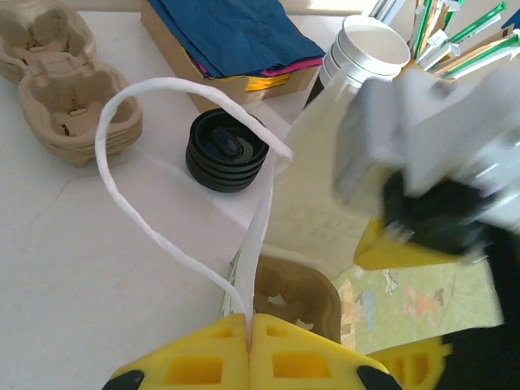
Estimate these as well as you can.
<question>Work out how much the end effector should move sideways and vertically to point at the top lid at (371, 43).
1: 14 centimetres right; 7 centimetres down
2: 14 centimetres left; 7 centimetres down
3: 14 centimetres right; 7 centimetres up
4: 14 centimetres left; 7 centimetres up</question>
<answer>3</answer>
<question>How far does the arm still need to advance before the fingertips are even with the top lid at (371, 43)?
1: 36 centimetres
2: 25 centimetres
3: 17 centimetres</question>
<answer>1</answer>
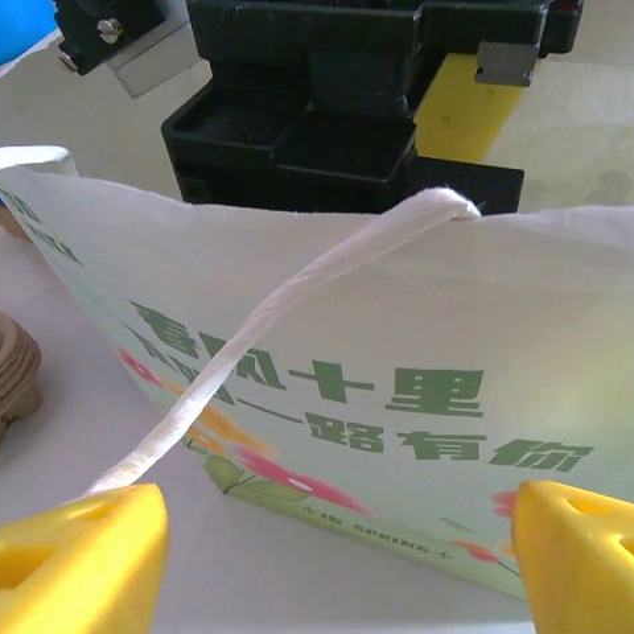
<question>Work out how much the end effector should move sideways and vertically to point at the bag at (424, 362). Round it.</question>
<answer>2 centimetres right; 2 centimetres up</answer>
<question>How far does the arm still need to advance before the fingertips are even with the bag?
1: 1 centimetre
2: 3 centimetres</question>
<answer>2</answer>
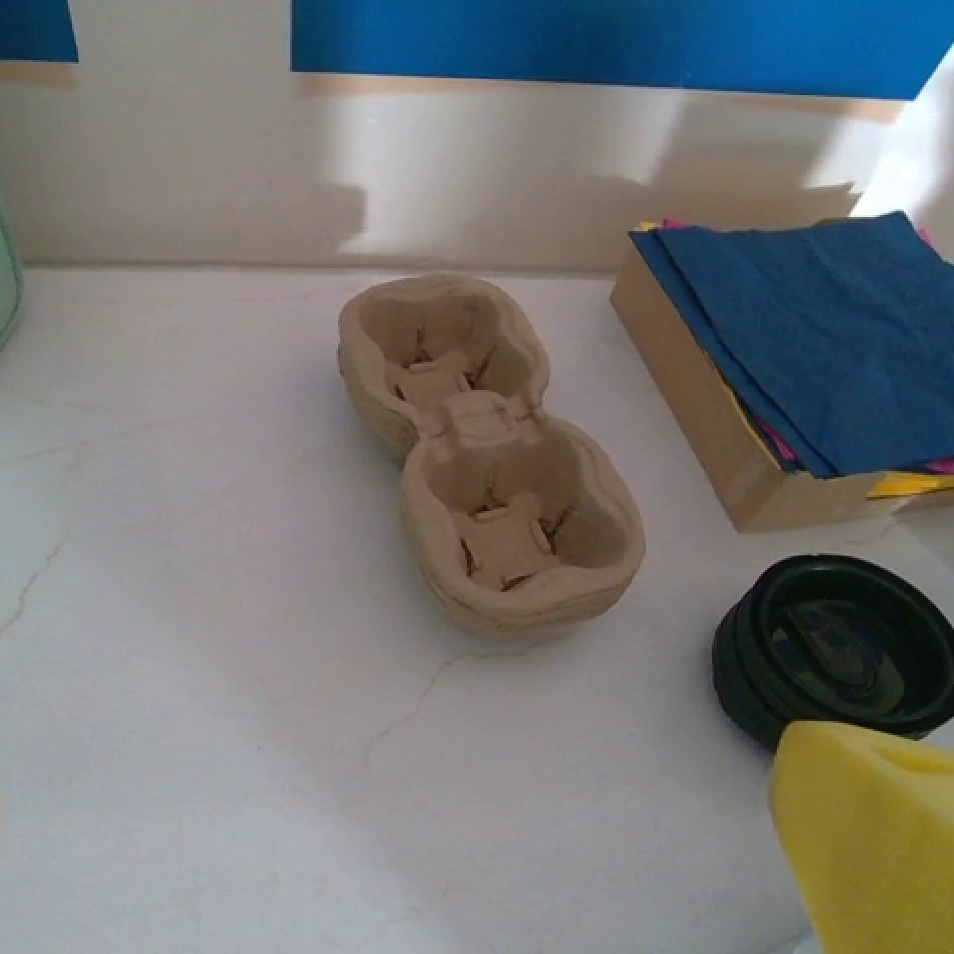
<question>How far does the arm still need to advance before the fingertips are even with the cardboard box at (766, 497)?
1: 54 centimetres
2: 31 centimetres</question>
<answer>2</answer>
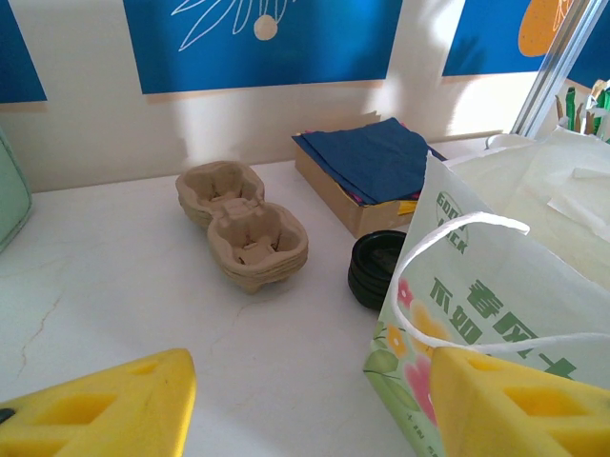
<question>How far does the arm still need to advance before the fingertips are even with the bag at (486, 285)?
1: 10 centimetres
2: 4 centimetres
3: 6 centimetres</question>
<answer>1</answer>
